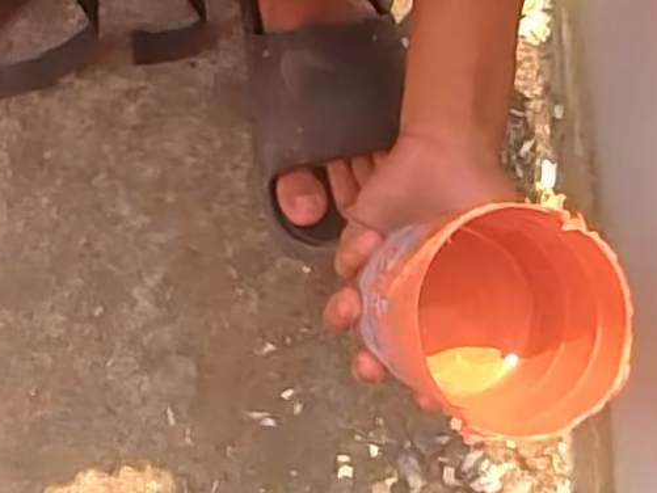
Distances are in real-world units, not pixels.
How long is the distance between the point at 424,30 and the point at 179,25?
23.6cm

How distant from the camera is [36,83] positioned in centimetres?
60.7

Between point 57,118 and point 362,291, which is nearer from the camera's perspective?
point 362,291

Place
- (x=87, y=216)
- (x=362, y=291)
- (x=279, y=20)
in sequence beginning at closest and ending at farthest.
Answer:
1. (x=362, y=291)
2. (x=279, y=20)
3. (x=87, y=216)

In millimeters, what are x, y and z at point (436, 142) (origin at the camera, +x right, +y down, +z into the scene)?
(57, -55, 454)

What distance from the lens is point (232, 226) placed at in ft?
1.910

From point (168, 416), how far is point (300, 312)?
10.8 centimetres

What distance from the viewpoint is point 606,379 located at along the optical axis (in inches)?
13.11

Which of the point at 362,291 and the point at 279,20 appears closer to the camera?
the point at 362,291

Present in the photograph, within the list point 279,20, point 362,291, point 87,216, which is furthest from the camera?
point 87,216

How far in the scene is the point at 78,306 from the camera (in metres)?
0.570

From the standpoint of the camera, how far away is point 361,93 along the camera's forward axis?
51.8cm

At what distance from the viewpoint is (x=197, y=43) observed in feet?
2.025

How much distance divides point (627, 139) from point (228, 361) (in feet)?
0.914

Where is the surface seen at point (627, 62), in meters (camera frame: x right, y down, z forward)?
(0.168, -0.104, 0.487)

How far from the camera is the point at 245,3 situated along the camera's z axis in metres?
0.621

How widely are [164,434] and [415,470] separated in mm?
161

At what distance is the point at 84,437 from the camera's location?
55.0cm

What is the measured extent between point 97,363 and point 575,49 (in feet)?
1.247

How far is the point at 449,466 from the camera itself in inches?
21.33

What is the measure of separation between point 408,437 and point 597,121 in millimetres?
230

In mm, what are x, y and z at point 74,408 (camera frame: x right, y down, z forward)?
(-165, 105, 555)
